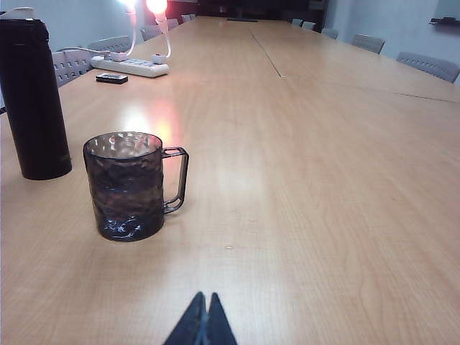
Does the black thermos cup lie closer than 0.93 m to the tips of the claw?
yes
